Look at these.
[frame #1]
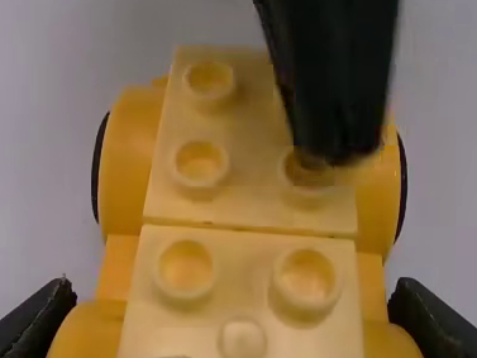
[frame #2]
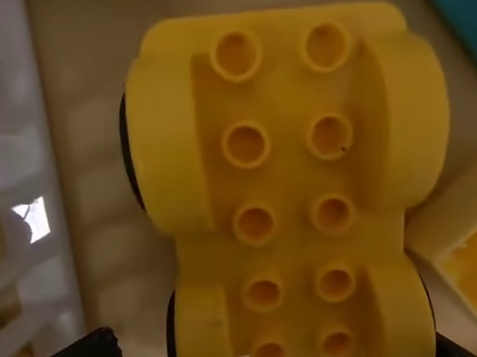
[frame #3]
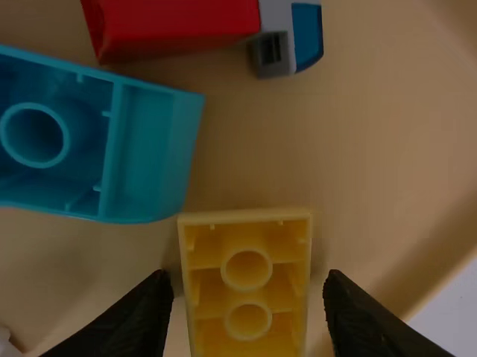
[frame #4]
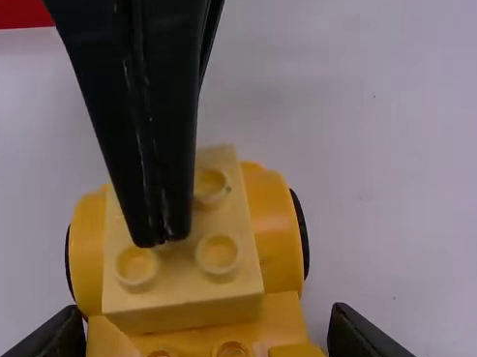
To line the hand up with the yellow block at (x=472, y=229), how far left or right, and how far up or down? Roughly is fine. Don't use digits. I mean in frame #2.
Forty-eight millimetres to the right, thirty-five millimetres up.
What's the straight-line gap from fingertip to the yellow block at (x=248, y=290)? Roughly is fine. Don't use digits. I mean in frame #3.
Twenty millimetres.
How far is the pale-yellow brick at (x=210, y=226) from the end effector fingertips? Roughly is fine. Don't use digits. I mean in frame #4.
Thirty-one millimetres.
